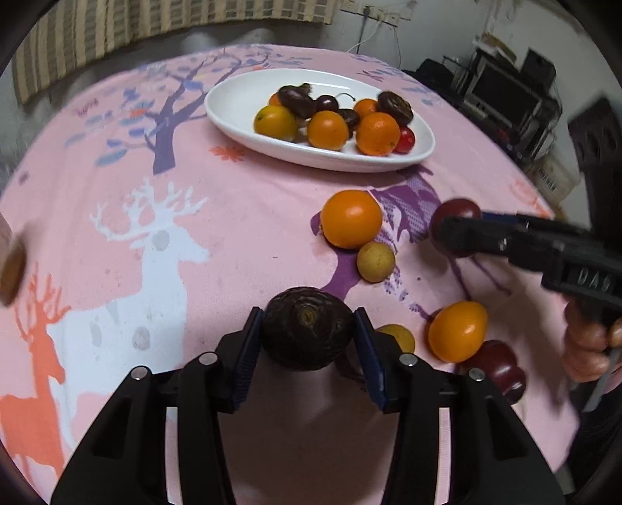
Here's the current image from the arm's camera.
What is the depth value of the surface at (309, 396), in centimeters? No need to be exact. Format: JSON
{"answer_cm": 10}

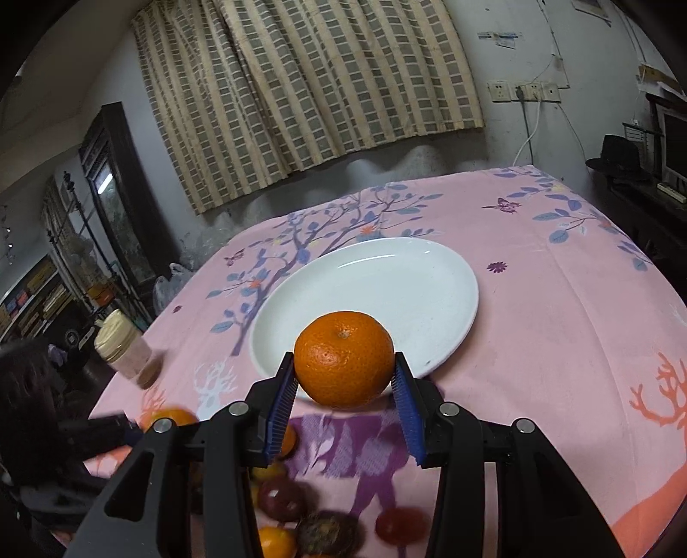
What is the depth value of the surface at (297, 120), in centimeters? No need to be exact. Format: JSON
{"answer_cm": 81}

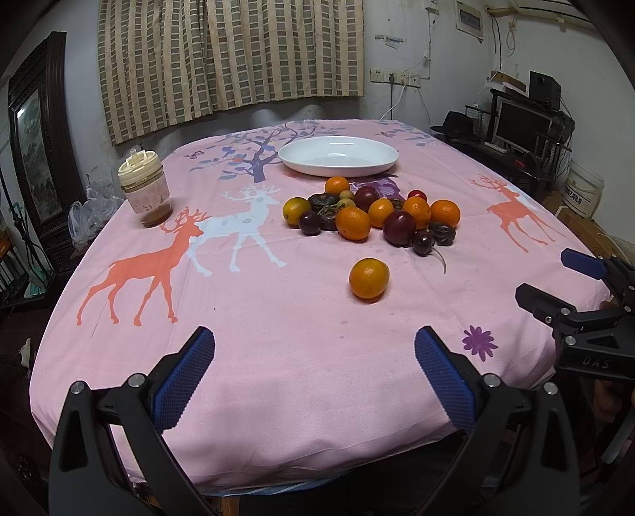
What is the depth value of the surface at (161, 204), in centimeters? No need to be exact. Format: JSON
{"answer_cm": 35}

